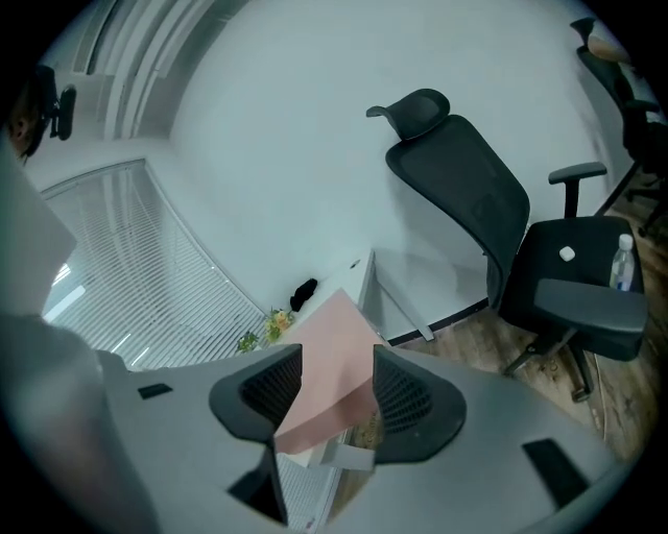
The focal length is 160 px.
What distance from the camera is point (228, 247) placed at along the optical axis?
2.860 feet

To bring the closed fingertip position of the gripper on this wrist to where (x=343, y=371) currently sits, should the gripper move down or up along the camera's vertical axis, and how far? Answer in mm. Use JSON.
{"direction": "down", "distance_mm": 86}

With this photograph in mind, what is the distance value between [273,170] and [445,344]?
140.7 centimetres

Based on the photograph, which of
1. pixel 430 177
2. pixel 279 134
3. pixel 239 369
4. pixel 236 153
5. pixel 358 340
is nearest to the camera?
pixel 239 369

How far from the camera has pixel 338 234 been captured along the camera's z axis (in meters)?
0.81

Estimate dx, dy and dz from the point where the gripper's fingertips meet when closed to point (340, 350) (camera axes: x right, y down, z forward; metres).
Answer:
(0.015, 0.077, 0.121)

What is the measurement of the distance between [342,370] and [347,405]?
0.149 ft

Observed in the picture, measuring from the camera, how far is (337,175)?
0.68 m

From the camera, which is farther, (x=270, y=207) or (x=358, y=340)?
(x=270, y=207)

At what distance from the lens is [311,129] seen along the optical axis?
59.8 cm

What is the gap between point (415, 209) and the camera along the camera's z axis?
65.4cm

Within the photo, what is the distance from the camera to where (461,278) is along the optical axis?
2.378ft

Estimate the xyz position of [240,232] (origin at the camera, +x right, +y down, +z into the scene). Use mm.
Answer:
(-654, -242, 981)

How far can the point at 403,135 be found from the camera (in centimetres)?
32.1

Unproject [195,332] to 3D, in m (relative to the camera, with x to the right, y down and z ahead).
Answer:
(-0.650, 0.303, 0.561)

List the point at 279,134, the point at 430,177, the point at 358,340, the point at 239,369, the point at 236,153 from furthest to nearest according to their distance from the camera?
the point at 236,153, the point at 279,134, the point at 430,177, the point at 358,340, the point at 239,369

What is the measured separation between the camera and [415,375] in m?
0.06

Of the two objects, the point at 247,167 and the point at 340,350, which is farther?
the point at 247,167

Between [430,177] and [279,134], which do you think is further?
[279,134]

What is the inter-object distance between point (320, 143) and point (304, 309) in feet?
2.70

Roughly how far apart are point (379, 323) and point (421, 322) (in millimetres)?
270

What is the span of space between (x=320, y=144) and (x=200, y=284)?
93.3cm

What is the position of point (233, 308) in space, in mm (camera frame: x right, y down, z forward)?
(-560, 225, 763)

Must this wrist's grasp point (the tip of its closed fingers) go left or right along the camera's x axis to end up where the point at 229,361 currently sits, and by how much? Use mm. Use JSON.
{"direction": "left", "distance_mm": 51}

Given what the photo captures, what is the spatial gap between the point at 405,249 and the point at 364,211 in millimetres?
280

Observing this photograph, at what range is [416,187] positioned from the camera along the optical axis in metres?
0.32

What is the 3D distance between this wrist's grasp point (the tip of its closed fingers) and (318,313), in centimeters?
32.5
